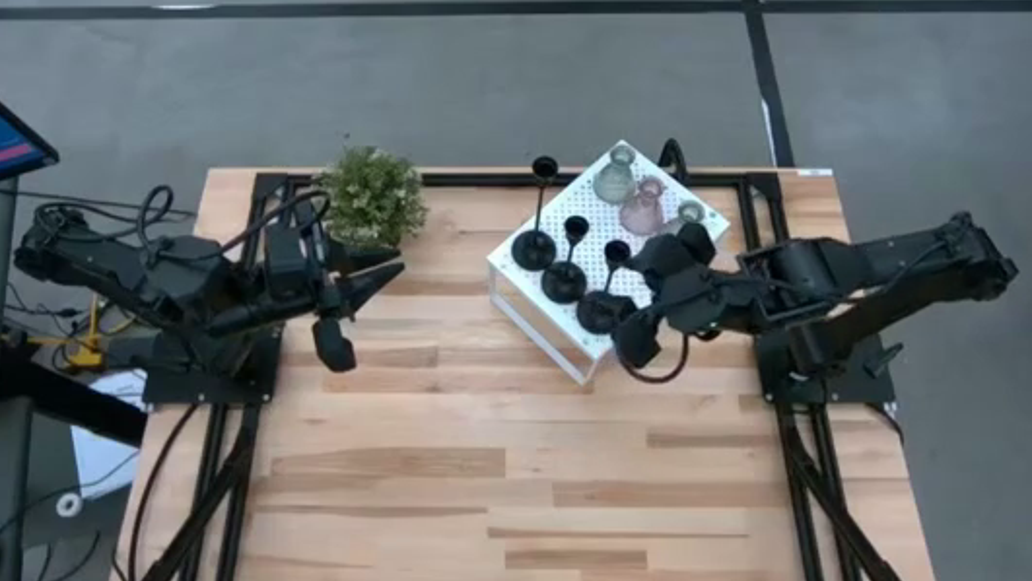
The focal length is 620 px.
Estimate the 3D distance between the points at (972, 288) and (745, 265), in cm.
26.9
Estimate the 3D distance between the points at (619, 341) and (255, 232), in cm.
39.2
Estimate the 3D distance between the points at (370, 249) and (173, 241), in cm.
17.9
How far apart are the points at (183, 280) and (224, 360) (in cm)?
41.3
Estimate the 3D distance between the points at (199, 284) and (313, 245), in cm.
13.1
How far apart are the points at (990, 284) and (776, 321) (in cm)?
27.0
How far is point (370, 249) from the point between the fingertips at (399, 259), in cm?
3.1
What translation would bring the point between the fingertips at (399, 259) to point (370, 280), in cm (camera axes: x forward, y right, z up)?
-2.0, -2.6, -2.2
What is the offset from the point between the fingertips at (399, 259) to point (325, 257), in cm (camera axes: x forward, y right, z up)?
-0.9, -7.4, 0.2
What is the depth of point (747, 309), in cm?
60.4
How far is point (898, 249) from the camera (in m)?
0.619
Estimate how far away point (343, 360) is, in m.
0.588
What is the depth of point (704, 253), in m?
0.748
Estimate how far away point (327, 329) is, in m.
0.581
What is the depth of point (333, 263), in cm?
64.0
